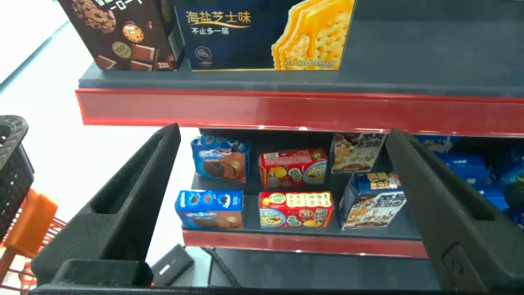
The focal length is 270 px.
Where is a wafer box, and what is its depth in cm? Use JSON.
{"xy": [248, 35], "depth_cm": 23.3}
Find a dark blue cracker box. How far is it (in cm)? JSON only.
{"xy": [208, 209], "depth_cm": 50.8}
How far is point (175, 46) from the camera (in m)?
0.255
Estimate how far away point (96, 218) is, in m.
0.078
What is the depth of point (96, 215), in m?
0.079
